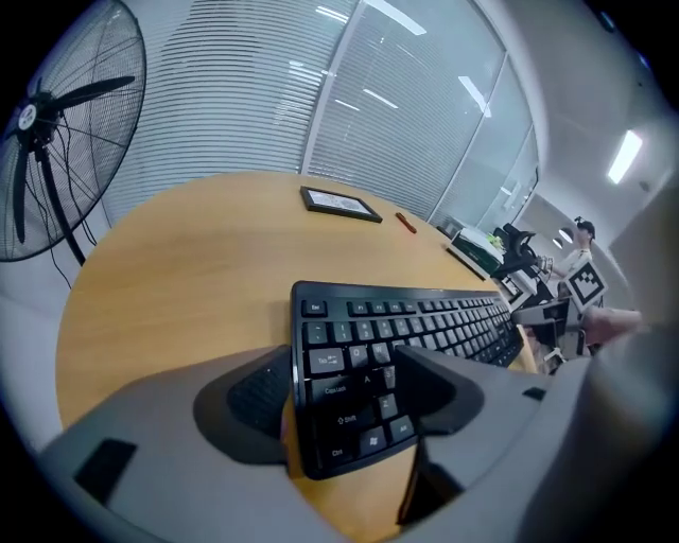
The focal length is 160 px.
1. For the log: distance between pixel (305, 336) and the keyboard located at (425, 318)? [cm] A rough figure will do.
10
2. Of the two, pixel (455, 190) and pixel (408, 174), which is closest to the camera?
pixel (408, 174)
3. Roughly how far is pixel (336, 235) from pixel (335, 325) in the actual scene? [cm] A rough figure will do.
20
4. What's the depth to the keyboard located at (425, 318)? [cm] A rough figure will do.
13
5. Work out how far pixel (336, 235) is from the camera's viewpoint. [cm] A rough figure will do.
29
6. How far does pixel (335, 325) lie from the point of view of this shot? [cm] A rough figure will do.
12
